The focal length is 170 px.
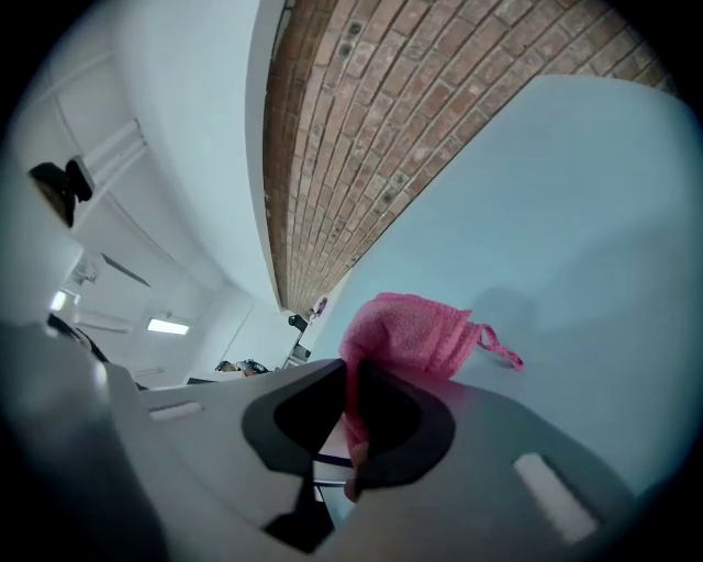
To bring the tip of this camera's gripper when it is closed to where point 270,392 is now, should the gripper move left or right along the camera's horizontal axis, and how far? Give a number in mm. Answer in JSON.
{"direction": "left", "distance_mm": 28}

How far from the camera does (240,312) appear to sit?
3.494m

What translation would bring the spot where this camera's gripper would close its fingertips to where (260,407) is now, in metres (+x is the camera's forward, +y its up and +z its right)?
(-0.059, 0.006, -0.027)

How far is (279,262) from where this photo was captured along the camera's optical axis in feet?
5.366

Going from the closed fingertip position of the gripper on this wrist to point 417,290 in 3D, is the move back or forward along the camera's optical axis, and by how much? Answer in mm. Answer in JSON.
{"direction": "forward", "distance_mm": 162}

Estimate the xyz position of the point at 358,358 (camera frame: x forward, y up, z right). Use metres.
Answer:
(0.105, -0.054, 0.003)

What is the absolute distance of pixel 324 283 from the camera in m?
1.588

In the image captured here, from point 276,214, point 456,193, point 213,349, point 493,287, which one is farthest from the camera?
point 213,349

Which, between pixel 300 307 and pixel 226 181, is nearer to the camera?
pixel 226 181

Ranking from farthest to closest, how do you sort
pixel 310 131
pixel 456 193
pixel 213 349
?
pixel 213 349 > pixel 310 131 > pixel 456 193

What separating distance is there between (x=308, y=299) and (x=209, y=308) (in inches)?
119.88

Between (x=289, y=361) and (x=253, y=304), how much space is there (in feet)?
5.263

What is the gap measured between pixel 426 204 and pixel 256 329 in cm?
419.6

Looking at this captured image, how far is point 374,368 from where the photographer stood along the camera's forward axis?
9.5 cm

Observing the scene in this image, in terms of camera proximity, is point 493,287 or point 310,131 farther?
point 310,131

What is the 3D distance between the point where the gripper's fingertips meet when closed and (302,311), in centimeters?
345.9

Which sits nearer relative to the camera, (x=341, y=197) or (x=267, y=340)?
(x=341, y=197)

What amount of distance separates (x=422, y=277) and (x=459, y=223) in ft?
0.367

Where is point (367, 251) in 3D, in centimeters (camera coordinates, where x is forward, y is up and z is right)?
(89.8, 14.6, 7.5)

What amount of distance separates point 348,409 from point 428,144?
610 millimetres

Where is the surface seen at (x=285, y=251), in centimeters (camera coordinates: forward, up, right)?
(136.8, 23.0, -59.4)

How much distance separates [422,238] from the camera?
0.350 m

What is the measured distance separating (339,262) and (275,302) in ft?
7.921

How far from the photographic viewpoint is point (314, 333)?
112.8cm

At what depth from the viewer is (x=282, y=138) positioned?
20.59 inches

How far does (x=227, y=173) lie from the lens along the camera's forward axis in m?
0.607

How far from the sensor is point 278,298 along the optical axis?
292.4 centimetres
